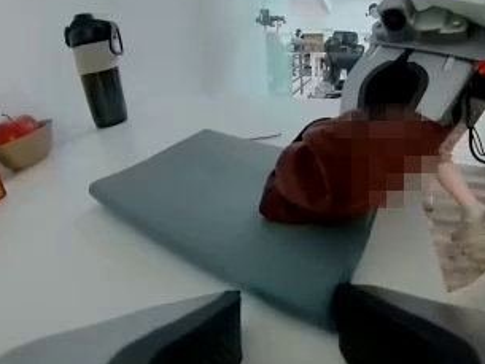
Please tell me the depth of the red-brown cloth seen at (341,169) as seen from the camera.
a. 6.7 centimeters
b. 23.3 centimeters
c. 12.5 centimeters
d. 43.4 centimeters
c
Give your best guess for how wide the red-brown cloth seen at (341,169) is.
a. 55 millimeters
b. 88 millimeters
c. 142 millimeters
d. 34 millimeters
a
